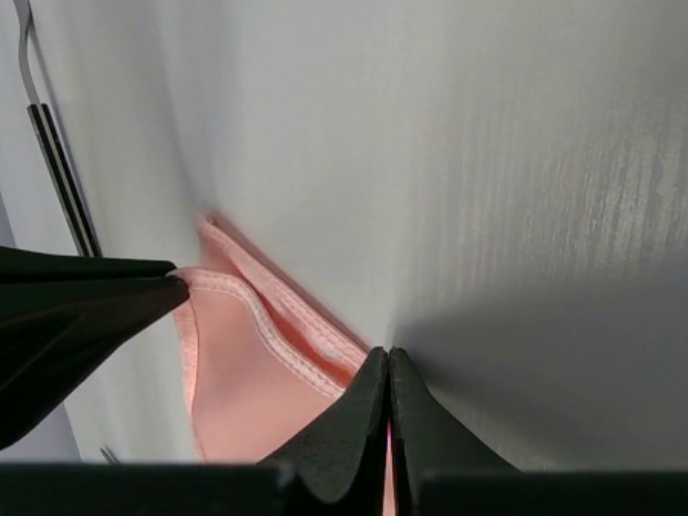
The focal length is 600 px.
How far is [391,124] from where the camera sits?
0.13m

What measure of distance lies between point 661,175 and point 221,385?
183 mm

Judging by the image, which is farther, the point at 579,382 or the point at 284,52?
the point at 284,52

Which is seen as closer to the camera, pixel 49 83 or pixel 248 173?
pixel 248 173

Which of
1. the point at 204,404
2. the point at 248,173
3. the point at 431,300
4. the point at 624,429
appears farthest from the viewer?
the point at 204,404

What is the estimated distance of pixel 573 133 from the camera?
96mm

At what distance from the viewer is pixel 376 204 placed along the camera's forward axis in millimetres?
141

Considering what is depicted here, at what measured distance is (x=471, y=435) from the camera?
8.7 centimetres

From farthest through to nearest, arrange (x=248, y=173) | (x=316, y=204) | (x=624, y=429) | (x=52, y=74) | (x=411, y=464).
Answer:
(x=52, y=74) > (x=248, y=173) > (x=316, y=204) > (x=624, y=429) > (x=411, y=464)

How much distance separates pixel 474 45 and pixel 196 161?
0.13 metres

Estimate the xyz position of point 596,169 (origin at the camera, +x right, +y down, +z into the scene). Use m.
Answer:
(0.041, -0.014, 0.094)

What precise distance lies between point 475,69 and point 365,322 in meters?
0.07

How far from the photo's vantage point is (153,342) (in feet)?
1.04

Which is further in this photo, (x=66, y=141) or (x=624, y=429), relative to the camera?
(x=66, y=141)

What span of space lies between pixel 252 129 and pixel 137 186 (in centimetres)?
10.9

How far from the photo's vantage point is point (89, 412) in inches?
20.92

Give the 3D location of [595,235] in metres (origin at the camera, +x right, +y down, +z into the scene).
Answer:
(0.042, -0.004, 0.097)

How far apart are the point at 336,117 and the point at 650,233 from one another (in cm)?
7.9

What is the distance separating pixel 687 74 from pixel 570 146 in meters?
0.02

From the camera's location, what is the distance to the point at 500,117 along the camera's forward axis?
0.350 ft

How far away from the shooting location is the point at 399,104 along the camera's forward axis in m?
0.13

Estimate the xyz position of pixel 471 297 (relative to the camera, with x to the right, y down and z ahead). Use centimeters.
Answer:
(2.7, 0.8, 12.4)

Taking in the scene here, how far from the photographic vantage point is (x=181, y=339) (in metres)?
0.25
